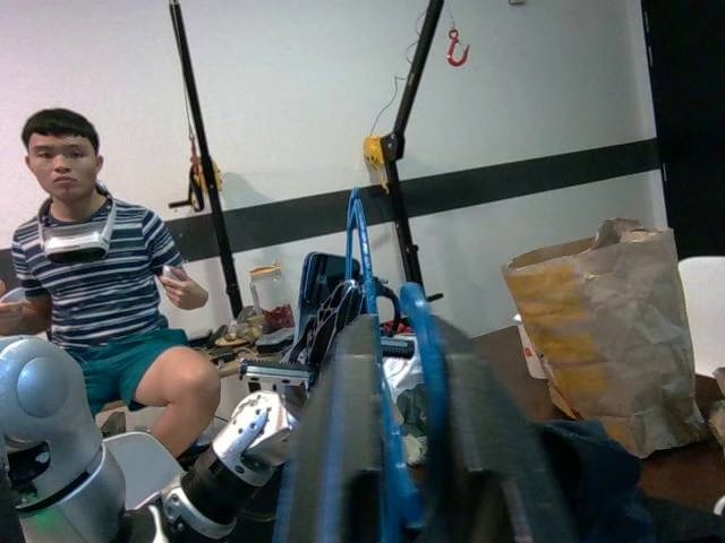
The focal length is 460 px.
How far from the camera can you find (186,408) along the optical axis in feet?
3.388

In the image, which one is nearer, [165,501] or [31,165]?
[165,501]

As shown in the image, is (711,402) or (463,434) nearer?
(463,434)

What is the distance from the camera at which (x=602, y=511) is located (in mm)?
354

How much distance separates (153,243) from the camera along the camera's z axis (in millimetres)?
1172

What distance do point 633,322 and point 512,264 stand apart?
0.588 feet

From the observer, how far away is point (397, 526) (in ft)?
0.260

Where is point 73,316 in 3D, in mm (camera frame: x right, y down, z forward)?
(-713, 127, 1122)

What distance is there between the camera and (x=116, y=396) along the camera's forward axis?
1.144 metres

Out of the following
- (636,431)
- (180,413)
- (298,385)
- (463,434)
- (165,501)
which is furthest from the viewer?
(180,413)

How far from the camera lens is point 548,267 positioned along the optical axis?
0.599 metres

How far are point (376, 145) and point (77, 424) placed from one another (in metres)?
1.630

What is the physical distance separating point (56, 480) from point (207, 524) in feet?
0.370

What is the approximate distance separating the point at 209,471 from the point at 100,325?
3.108ft

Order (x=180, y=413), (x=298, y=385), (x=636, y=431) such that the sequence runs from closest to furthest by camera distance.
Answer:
(x=298, y=385), (x=636, y=431), (x=180, y=413)

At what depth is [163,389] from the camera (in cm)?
105.5

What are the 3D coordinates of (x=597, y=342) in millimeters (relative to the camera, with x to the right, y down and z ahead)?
(306, 101, 590)

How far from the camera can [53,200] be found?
108.5cm

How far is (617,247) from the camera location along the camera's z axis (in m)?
0.584

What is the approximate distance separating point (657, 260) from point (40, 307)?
1325 mm

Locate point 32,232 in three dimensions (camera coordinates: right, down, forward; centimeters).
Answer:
(-81.1, -7.9, 111.9)

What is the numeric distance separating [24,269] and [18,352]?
1049 mm
